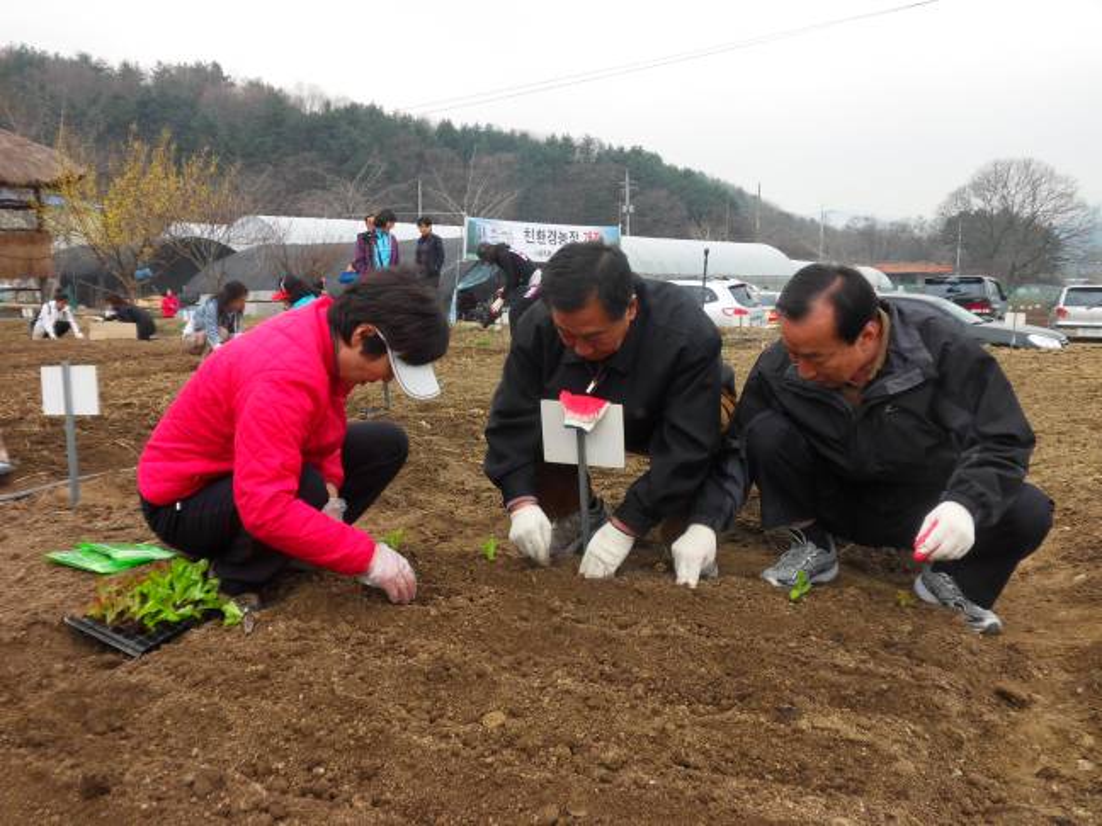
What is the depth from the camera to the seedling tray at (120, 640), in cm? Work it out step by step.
Opposite edges: (62, 621), (193, 626)
Actual span parallel to the image plane: about 35.8 cm
Span in the image = sqrt((193 - 62)^2 + (626 - 621)^2) = 131 px
Focal length: about 860 px
Depth = focal length * actual span / span in the image = 860 * 35.8 / 131 = 235.0 cm
